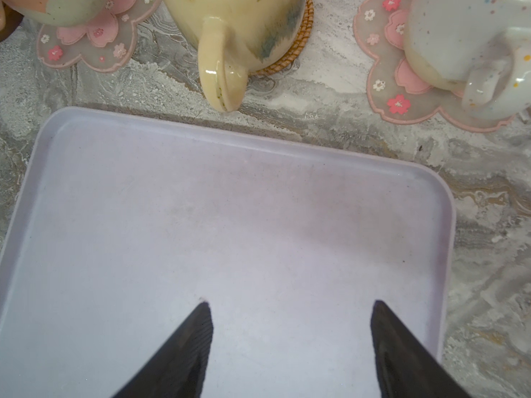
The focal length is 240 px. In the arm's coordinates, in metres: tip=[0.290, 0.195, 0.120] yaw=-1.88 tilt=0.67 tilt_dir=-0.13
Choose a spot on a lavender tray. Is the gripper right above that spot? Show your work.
Lavender tray: at (204, 210)
Going straight down, the gripper lands at: (306, 273)
Error right in the picture ≈ -0.090 m
Error up in the picture ≈ 0.047 m
Picture right, in the arm's axes = (cos(yaw), sin(yaw)) = (cos(-1.88), sin(-1.88)) = (-0.304, -0.953)
Picture up, in the arm's axes = (-sin(yaw), cos(yaw)) = (0.953, -0.304)
Move = error right * picture right + error up * picture up = -0.090 * (-0.304, -0.953) + 0.047 * (0.953, -0.304) = (0.072, 0.071) m
Target = tip + move = (0.290, 0.195) + (0.072, 0.071) = (0.362, 0.266) m
Length of the move = sqrt(0.072^2 + 0.071^2) = 0.101 m
Lined up (within 0.02 m)? 0.101 >= 0.02, so no
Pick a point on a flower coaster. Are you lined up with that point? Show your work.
Flower coaster: at (92, 40)
Going straight down, the gripper lands at: (306, 273)
Error right in the picture ≈ -0.228 m
Error up in the picture ≈ 0.216 m
Picture right, in the arm's axes = (cos(yaw), sin(yaw)) = (cos(-1.88), sin(-1.88)) = (-0.304, -0.953)
Picture up, in the arm's axes = (-sin(yaw), cos(yaw)) = (0.953, -0.304)
Move = error right * picture right + error up * picture up = -0.228 * (-0.304, -0.953) + 0.216 * (0.953, -0.304) = (0.275, 0.152) m
Target = tip + move = (0.290, 0.195) + (0.275, 0.152) = (0.565, 0.347) m
Length of the move = sqrt(0.275^2 + 0.152^2) = 0.314 m
Lined up (within 0.02 m)? 0.314 >= 0.02, so no
